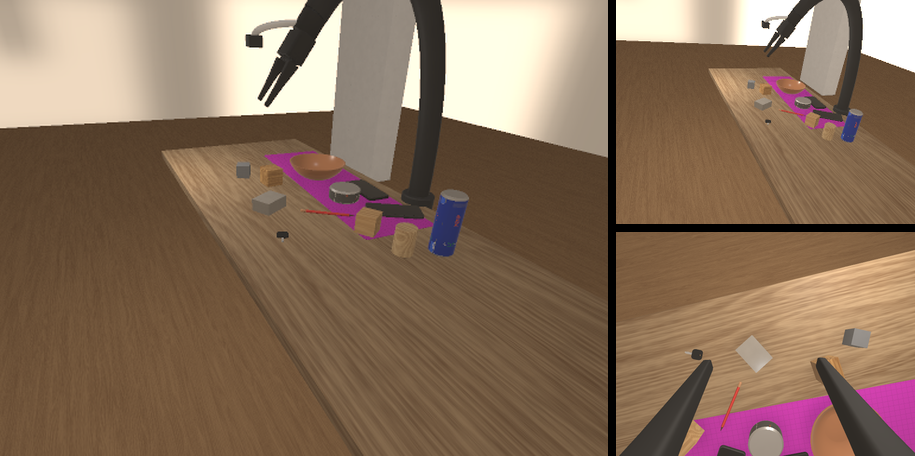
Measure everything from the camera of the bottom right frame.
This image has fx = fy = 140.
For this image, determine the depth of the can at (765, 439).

33.5 cm

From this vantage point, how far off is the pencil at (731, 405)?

36.1 cm

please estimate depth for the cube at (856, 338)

33.0 cm

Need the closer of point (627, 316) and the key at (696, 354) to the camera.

the key at (696, 354)

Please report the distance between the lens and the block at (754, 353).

33.6 cm

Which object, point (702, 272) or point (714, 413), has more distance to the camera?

point (702, 272)

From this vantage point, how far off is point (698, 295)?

102.6 cm

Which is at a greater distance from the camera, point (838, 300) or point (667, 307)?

point (667, 307)

